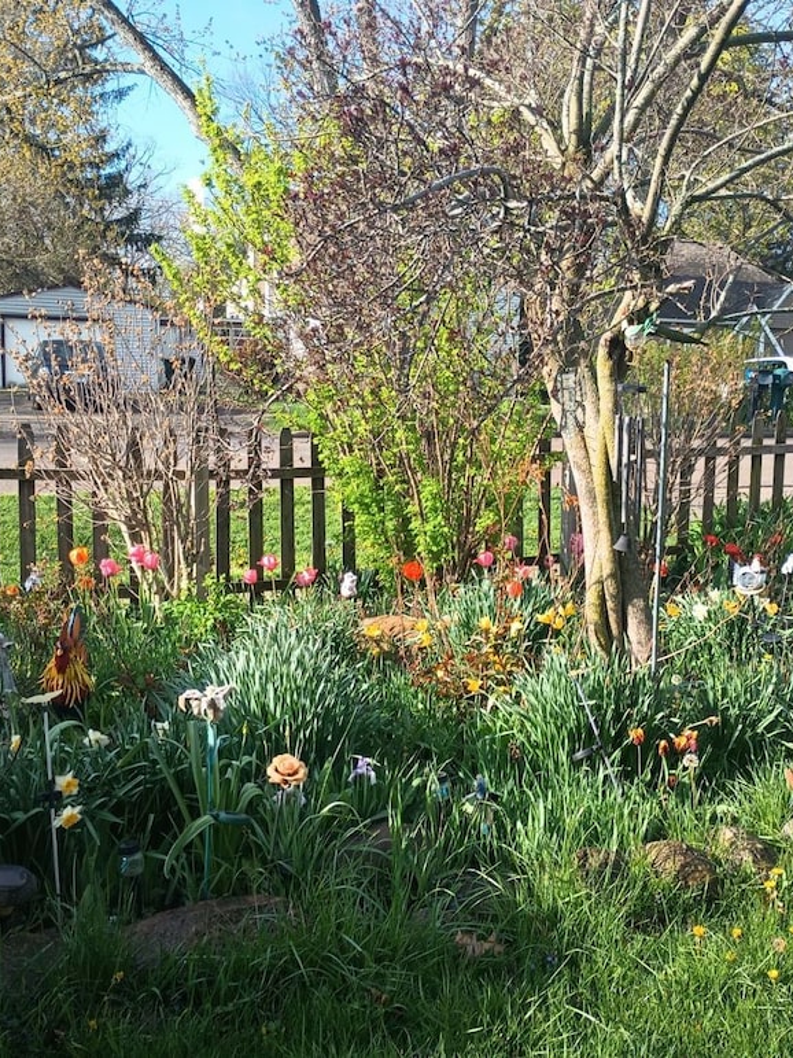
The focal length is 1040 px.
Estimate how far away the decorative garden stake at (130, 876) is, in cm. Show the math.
Endpoints: (132, 839), (130, 911)
Actual span ≈ 18.8 cm
Span in the image = √((132 − 130)² + (911 − 839)²) = 72 px
Depth = focal length × actual span ÷ span in the image = 1040 × 18.8 ÷ 72 = 271.6 cm
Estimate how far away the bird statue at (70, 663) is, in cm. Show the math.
Endpoints: (75, 607), (79, 718)
Actual span ≈ 37.5 cm
Span in the image = √((79 − 75)² + (718 − 607)²) = 111 px
Depth = focal length × actual span ÷ span in the image = 1040 × 37.5 ÷ 111 = 351.4 cm
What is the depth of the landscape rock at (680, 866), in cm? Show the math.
Endpoints: (643, 848), (717, 882)
Actual span ≈ 22.9 cm
Span in the image = √((717 − 643)² + (882 − 848)²) = 81 px
Depth = focal length × actual span ÷ span in the image = 1040 × 22.9 ÷ 81 = 294.0 cm
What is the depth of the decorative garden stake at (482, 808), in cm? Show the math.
Endpoints: (474, 779), (493, 833)
Actual span ≈ 17.1 cm
Span in the image = √((493 − 474)² + (833 − 779)²) = 57 px
Depth = focal length × actual span ÷ span in the image = 1040 × 17.1 ÷ 57 = 312.0 cm
